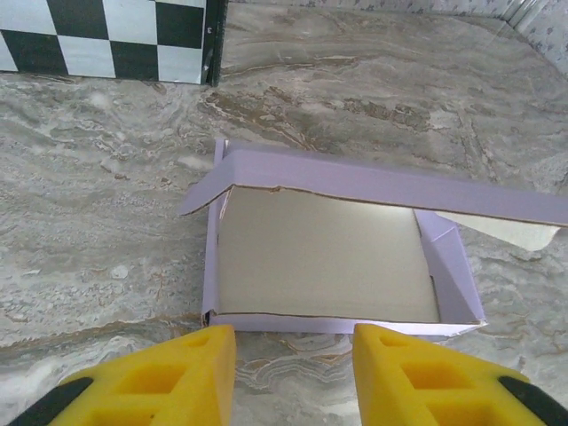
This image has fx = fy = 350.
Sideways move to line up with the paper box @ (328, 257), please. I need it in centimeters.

It's 3.1 centimeters to the right.

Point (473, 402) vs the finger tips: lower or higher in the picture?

Point (473, 402) is lower in the picture.

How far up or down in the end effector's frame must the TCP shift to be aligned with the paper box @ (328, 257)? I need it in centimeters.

Shift 8.9 centimeters down.

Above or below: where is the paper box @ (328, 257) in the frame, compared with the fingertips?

The paper box @ (328, 257) appears above the fingertips in the frame.

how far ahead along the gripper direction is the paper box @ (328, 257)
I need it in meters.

About 0.181 meters along the axis.

